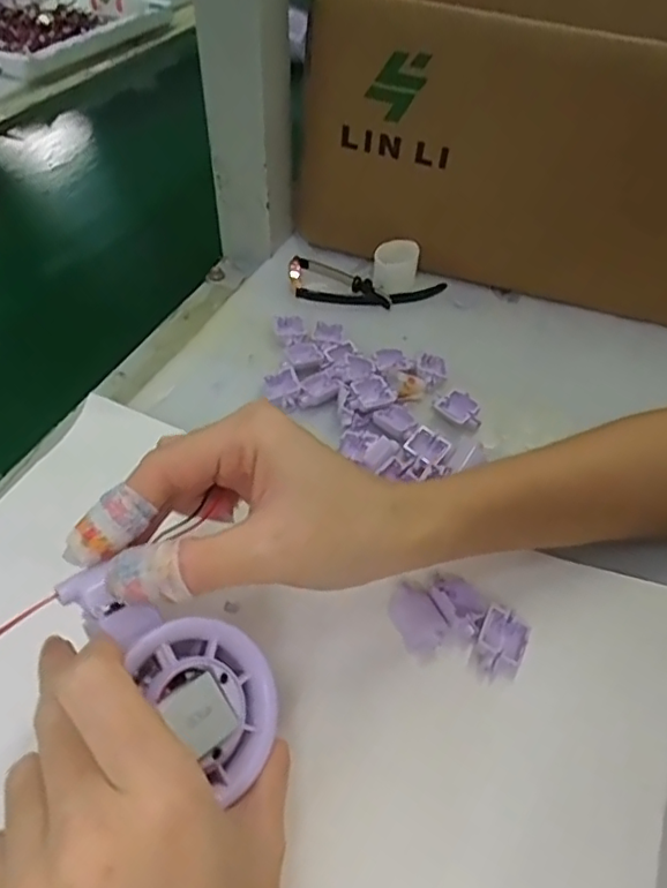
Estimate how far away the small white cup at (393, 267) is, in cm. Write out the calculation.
Endpoints: (396, 239), (396, 293)
Actual size: about 3.7 cm
Apparent size = 293 - 239 = 54 px
Focal length: about 660 px
Distance from the camera = focal length * actual size / apparent size = 660 * 3.7 / 54 = 45.2 cm
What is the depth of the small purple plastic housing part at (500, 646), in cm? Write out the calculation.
Endpoints: (511, 610), (487, 676)
Actual size: about 2.9 cm
Apparent size = sqrt((511 - 487)^2 + (676 - 610)^2) = 70 px
Distance from the camera = focal length * actual size / apparent size = 660 * 2.9 / 70 = 27.3 cm
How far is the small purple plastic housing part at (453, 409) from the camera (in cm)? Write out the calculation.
Endpoints: (433, 407), (479, 407)
Actual size: about 2.6 cm
Apparent size = 479 - 433 = 46 px
Distance from the camera = focal length * actual size / apparent size = 660 * 2.6 / 46 = 37.3 cm
